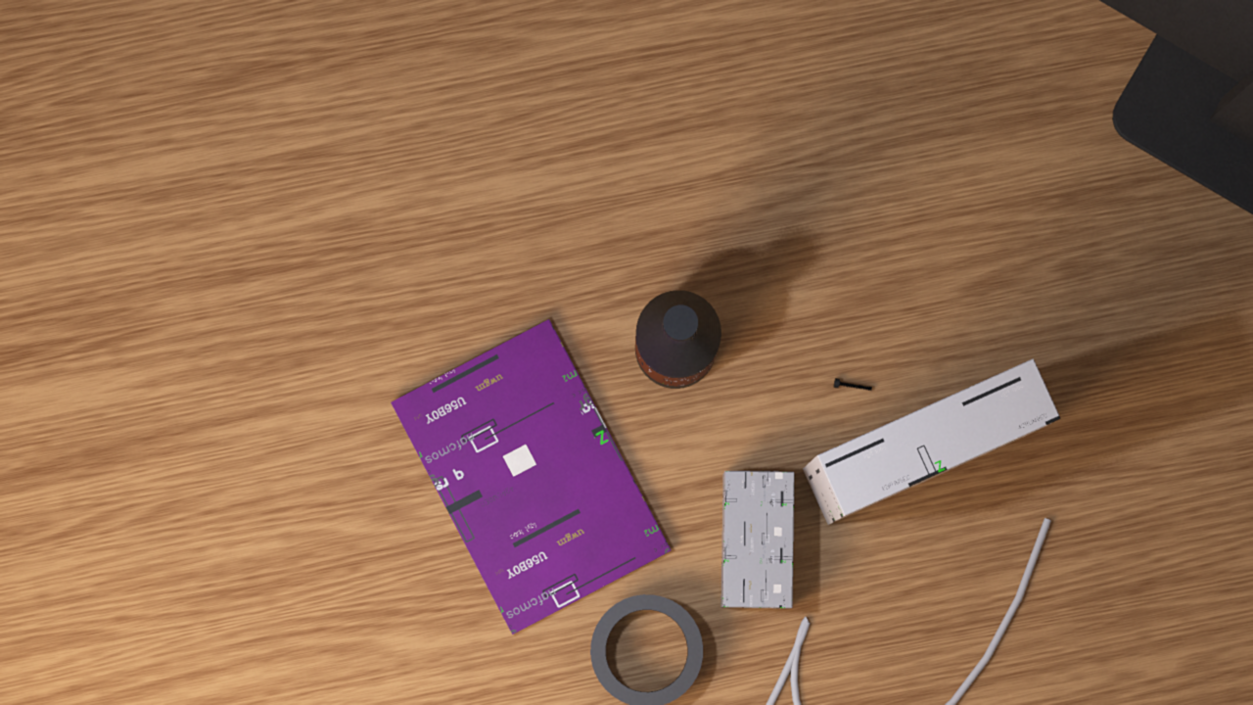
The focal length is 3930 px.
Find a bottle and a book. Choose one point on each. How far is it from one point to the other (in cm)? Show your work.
Bottle: pixel (677, 339), depth ≈ 336.7 cm
Book: pixel (531, 477), depth ≈ 364.2 cm
Offset in the image plane ≈ 18.3 cm
Depth offset = 364.2 − 336.7 = 27.5 cm
Distance = √(offset in the image plane² + depth offset²) = √(18.3² + 27.5²) = 33.0 cm
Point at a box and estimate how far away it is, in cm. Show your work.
Pixel: (931, 442)
Edges: (917, 411), (944, 471)
Span in pixels = √((944 − 917)² + (471 − 411)²) = 66 px
Physical span ≈ 5.6 cm
Depth = focal length × physical span / span in pixels = 3930 × 5.6 / 66 = 333.5 cm
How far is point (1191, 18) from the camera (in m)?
3.448
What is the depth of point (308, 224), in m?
3.676
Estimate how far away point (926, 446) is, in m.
3.392
